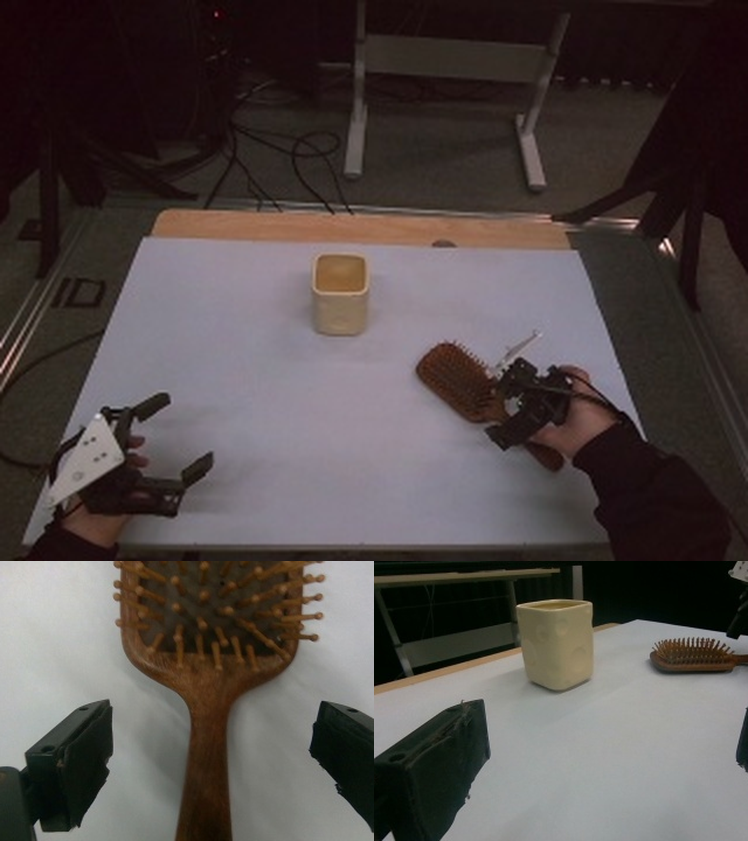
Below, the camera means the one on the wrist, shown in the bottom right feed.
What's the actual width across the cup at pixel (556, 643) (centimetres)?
Approx. 10.0 centimetres.
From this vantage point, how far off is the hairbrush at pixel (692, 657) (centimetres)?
Approx. 39.7 centimetres.
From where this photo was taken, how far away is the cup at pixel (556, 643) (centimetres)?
Approx. 31.3 centimetres.
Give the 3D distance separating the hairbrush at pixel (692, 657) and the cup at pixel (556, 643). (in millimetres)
Approx. 219 millimetres.
